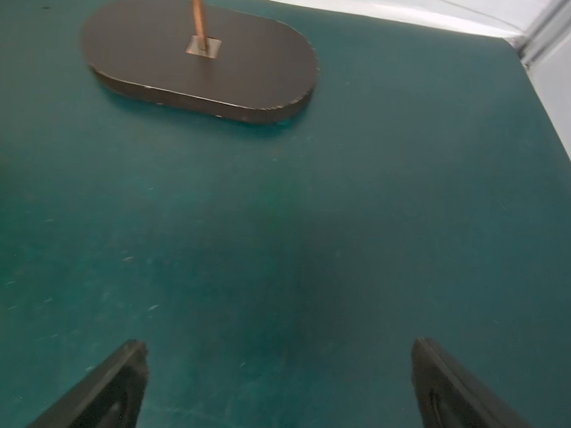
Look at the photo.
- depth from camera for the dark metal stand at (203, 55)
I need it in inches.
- Close to 10.0 inches.
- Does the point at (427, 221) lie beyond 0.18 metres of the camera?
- yes
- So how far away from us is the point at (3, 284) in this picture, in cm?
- The camera is 17.2 centimetres from the point at (3, 284).
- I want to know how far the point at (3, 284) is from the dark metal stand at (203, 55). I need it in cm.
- It's about 22.4 centimetres.
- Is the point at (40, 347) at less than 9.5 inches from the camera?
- yes
